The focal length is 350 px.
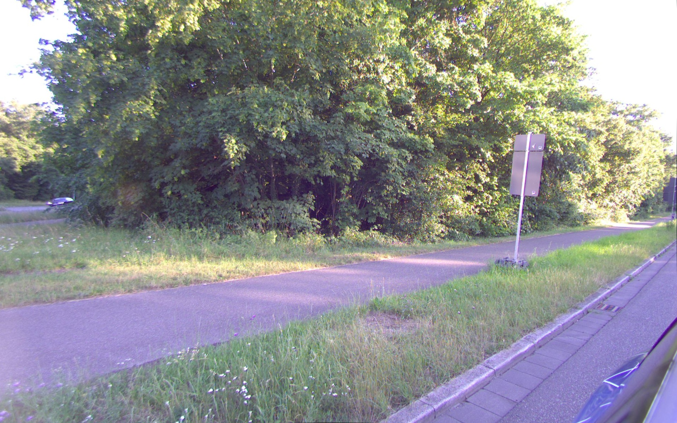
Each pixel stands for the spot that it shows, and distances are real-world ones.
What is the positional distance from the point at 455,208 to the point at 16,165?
8189 cm

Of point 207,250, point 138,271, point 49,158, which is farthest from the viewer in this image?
point 49,158

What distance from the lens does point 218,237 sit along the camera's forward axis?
1011 cm

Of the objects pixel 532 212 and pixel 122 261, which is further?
pixel 532 212

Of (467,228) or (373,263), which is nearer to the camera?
(373,263)

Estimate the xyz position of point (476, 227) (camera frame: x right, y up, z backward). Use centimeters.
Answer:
(587, -80, -1440)

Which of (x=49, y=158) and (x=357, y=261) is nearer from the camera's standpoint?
(x=357, y=261)

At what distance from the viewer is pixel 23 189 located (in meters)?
68.5

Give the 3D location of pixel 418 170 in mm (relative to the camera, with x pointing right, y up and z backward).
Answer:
(2890, 1213, -12057)

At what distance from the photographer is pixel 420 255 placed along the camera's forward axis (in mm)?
9494

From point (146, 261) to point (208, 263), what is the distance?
1170mm

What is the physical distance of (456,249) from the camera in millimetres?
10663

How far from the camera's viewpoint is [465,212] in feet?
46.7

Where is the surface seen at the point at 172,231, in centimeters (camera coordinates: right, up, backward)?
(-432, -61, -937)

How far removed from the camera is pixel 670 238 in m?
15.3

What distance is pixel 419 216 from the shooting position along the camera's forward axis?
13.4m

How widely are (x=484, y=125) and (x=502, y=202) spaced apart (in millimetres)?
3829

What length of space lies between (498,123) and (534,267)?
287 inches

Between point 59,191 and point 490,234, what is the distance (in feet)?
57.4

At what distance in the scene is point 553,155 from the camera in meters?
16.8

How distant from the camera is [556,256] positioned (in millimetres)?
8189

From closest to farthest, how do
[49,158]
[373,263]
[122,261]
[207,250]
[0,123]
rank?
[122,261] < [207,250] < [373,263] < [49,158] < [0,123]

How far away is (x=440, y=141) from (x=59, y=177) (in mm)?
14268
